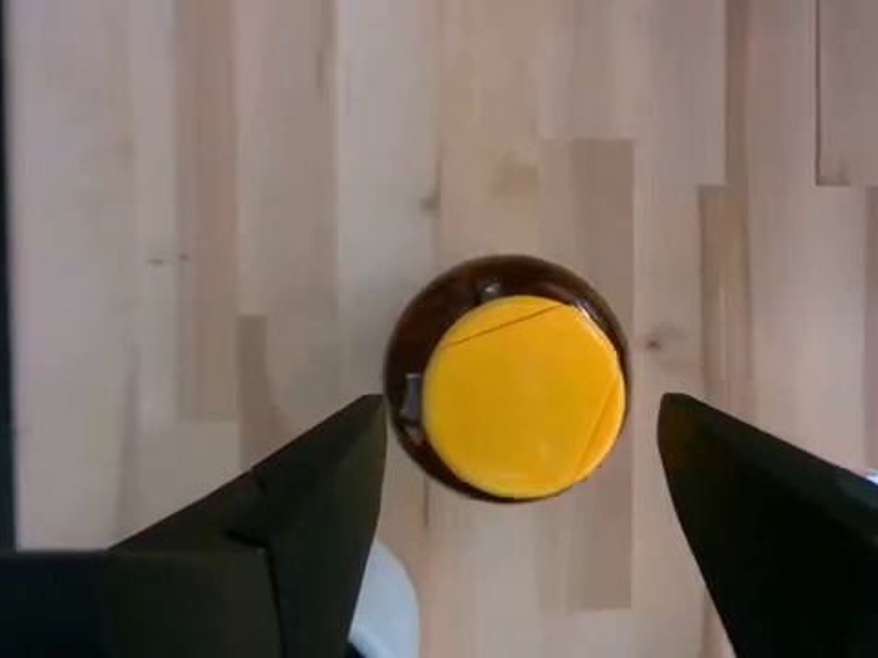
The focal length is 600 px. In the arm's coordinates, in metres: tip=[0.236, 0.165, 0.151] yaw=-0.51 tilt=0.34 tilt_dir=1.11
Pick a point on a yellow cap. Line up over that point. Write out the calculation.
Yellow cap: at (524, 377)
Where the gripper would land: (529, 409)
Offset right in the picture ≈ -0.002 m
Offset up in the picture ≈ 0.007 m
Picture right, in the arm's axes = (cos(yaw), sin(yaw)) = (cos(-0.51), sin(-0.51)) = (0.873, -0.488)
Picture up, in the arm's axes = (-sin(yaw), cos(yaw)) = (0.488, 0.873)
Move = offset right × picture right + offset up × picture up = -0.002 × (0.873, -0.488) + 0.007 × (0.488, 0.873) = (0.002, 0.007) m
Goal = tip + move = (0.236, 0.165) + (0.002, 0.007) = (0.238, 0.172) m
Length of the move = √(0.002² + 0.007²) = 0.007 m
Lined up already (within 0.02 m)? 0.007 < 0.02, so yes
